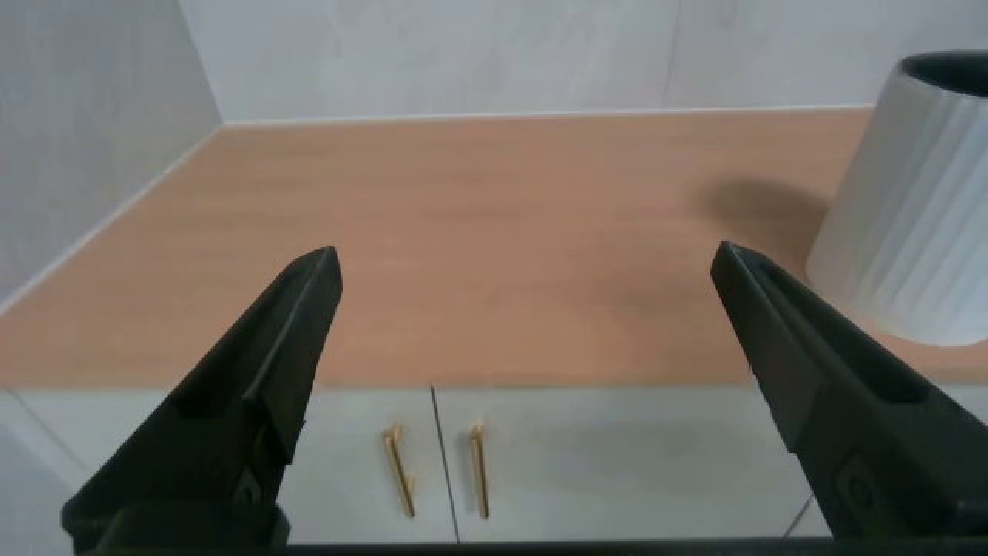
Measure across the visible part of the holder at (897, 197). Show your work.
Real size ≈ 22.3 cm
Endpoints: (897, 64), (897, 335)
Size in pixels = 335 - 64 = 271 px
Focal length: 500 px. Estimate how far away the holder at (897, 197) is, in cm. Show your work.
Depth = focal length × real size / size in pixels = 500 × 22.3 / 271 = 41.1 cm
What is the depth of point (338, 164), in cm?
74.9
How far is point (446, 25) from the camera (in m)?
0.800
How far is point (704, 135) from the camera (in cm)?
80.8
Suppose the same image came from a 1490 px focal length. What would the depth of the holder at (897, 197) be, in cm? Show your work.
Depth = focal length × real size / size in pixels = 1490 × 22.3 / 271 = 122.6 cm
